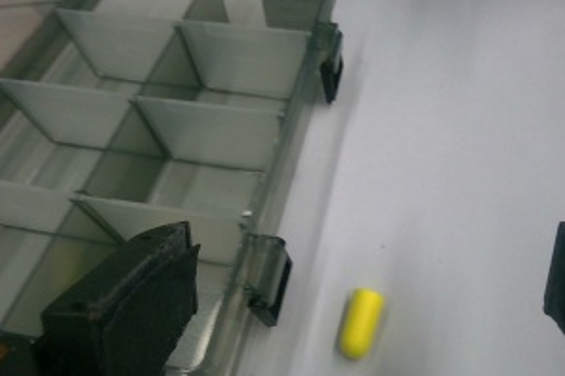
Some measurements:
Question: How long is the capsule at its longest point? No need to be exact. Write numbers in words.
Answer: three centimetres

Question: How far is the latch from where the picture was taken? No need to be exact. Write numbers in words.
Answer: fourteen centimetres

